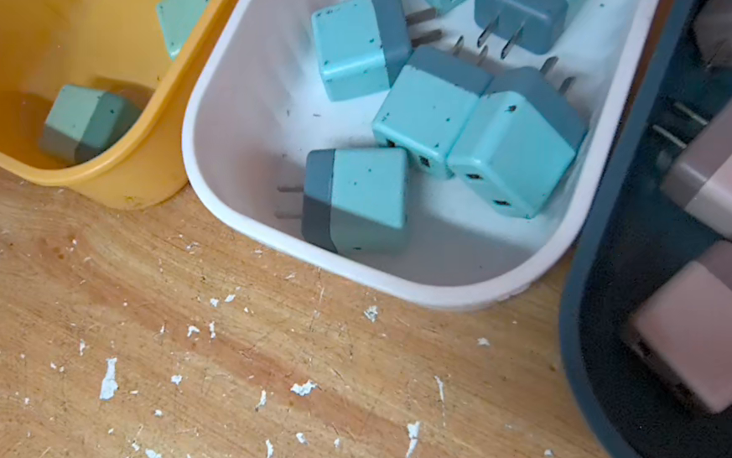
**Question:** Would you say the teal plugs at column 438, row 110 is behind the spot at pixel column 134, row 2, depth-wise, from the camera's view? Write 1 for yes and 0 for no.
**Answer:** 0

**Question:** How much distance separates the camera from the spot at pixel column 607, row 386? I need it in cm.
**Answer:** 23.1 cm.

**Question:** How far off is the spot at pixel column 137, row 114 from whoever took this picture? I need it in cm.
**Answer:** 30.1 cm.

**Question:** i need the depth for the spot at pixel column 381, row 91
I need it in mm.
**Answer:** 295 mm.

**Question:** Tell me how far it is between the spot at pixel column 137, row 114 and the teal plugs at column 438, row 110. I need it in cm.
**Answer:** 16.3 cm.

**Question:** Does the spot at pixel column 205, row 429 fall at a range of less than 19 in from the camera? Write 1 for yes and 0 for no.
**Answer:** 1

